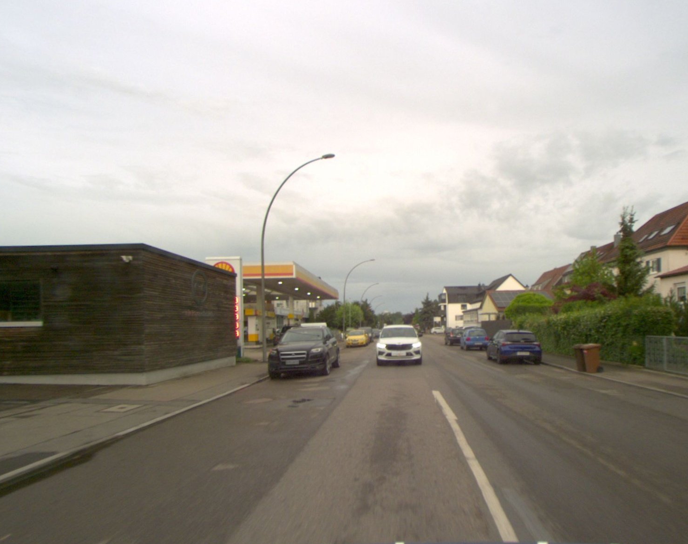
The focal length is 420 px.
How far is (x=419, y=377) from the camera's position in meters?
12.7

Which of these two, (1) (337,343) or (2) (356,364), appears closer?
(1) (337,343)

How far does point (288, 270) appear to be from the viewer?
94.8ft

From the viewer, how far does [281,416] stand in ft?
27.2

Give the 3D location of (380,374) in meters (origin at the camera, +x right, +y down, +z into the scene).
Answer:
(1.25, 3.56, 14.60)

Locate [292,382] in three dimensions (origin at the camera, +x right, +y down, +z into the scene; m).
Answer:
(-1.68, 3.55, 13.65)

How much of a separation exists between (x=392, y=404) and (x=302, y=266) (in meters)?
23.3

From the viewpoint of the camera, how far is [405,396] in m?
9.65

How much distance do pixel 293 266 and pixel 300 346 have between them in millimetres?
15046

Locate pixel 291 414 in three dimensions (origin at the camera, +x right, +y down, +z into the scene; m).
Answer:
(-1.10, 2.90, 8.58)

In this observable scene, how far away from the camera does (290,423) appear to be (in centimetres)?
754

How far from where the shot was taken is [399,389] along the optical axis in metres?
10.8

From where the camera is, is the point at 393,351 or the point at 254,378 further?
the point at 393,351

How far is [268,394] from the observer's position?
1132cm

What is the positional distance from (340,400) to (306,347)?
4.56 meters

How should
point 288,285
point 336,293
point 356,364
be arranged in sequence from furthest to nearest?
1. point 336,293
2. point 288,285
3. point 356,364

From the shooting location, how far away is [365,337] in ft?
118

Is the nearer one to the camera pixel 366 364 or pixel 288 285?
pixel 366 364

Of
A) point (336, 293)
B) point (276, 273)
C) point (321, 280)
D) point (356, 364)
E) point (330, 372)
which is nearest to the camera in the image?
point (330, 372)

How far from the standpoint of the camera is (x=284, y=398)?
1053 centimetres

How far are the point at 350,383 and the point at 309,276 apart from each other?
2110 centimetres

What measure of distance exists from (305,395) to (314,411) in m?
2.12

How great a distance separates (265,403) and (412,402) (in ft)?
11.5
